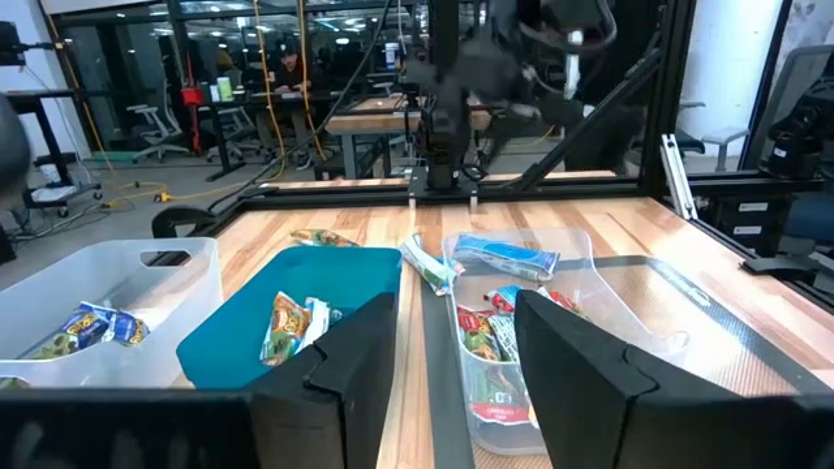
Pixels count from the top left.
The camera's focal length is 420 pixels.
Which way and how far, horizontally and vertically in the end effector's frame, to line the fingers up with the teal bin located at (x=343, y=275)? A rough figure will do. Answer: Left by 9 centimetres, down by 13 centimetres
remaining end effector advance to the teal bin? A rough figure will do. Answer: 30 centimetres
